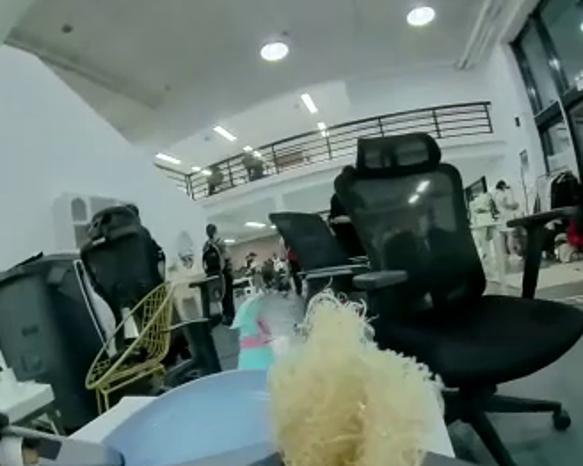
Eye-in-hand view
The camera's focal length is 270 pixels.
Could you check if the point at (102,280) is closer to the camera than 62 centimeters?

No

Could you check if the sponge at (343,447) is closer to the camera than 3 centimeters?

No

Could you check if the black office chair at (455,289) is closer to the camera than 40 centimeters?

No

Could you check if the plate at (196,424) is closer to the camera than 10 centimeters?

No

